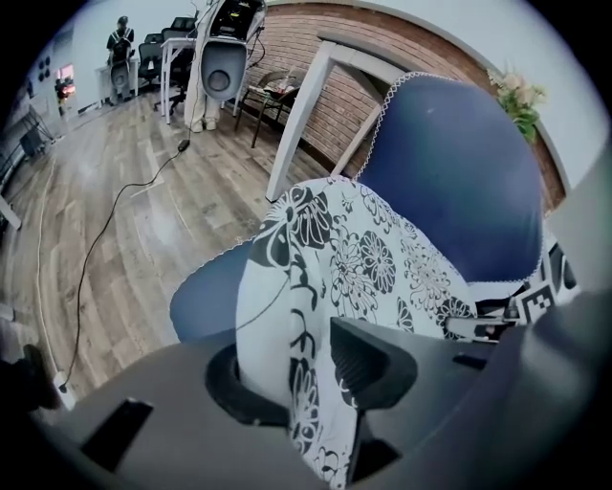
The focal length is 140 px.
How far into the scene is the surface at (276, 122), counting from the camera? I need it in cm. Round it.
approx. 124 centimeters
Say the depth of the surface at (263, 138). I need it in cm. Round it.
approx. 110 centimeters
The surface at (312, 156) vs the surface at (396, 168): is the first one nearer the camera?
nope
